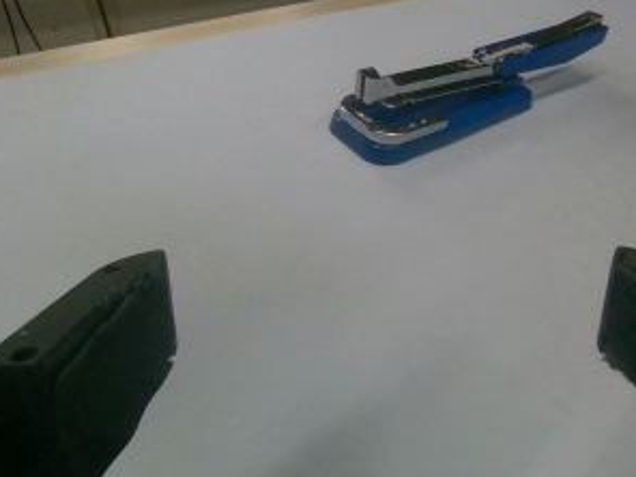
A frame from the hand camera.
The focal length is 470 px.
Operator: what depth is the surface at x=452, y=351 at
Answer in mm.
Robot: The camera is separated from the surface at x=452, y=351 by 169 mm.
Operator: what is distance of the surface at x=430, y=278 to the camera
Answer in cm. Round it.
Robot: The distance between the lens and the surface at x=430, y=278 is 20 cm.
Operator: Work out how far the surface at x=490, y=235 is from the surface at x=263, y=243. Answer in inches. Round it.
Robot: The estimated distance from the surface at x=263, y=243 to the surface at x=490, y=235 is 4 in.
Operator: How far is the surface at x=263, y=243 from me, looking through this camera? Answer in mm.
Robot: The surface at x=263, y=243 lies at roughly 211 mm from the camera.
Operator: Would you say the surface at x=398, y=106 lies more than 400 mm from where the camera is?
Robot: no
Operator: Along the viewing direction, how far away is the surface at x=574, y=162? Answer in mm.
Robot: In this image, the depth of the surface at x=574, y=162 is roughly 258 mm.
